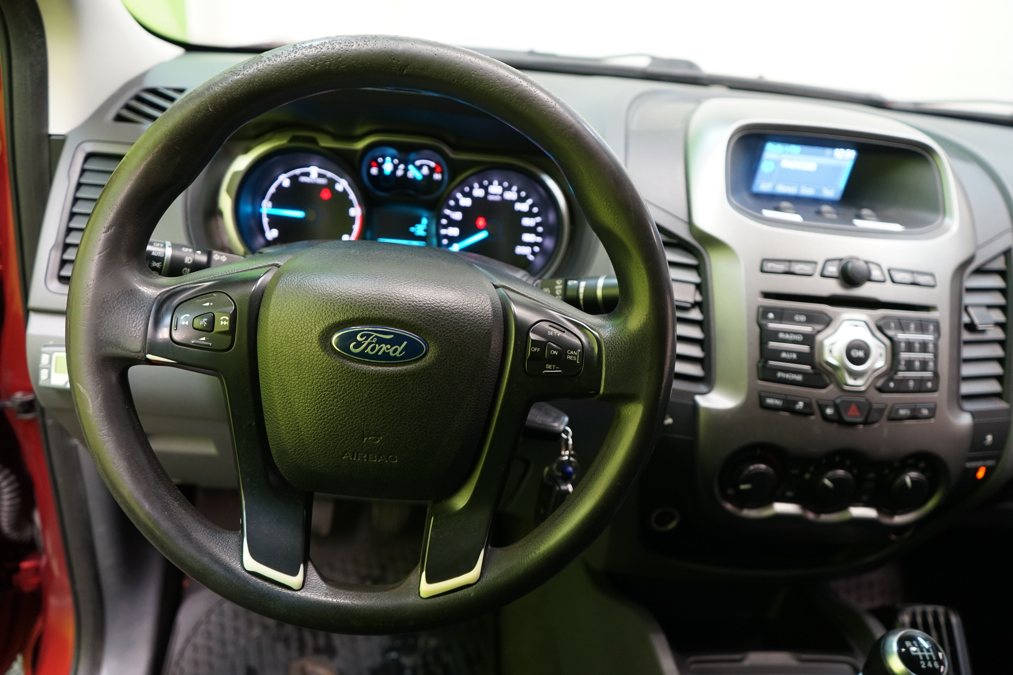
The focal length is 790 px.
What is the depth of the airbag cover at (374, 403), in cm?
51.8
